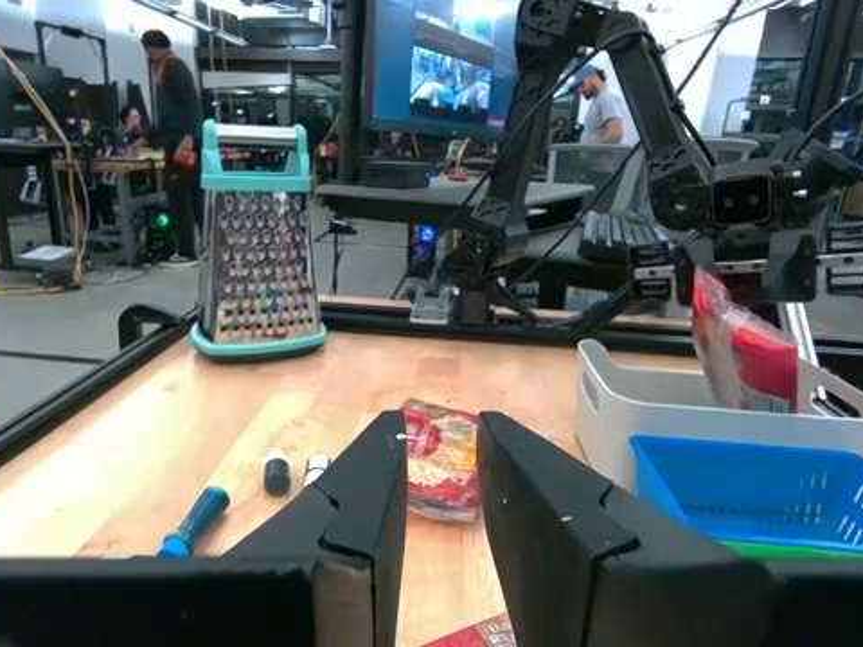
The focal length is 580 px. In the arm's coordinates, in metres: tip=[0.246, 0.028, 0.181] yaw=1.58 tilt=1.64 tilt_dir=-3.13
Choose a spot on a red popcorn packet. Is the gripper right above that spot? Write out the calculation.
Red popcorn packet: at (747, 353)
Where the gripper would land: below the picture
Gap right in the picture ≈ 0.247 m
Gap up in the picture ≈ 0.289 m
Picture right, in the arm's axes = (cos(yaw), sin(yaw)) = (cos(1.58), sin(1.58)) = (-0.009, 1.000)
Picture up, in the arm's axes = (-sin(yaw), cos(yaw)) = (-1.000, -0.009)
Move = gap right · picture right + gap up · picture up = 0.247 · (-0.009, 1.000) + 0.289 · (-1.000, -0.009) = (-0.291, 0.244) m
Goal = tip + move = (0.246, 0.028) + (-0.291, 0.244) = (-0.045, 0.272) m
Distance to move = √((-0.291)² + 0.244²) = 0.380 m
Lined up (within 0.02 m)? 0.380 ≥ 0.02, so no
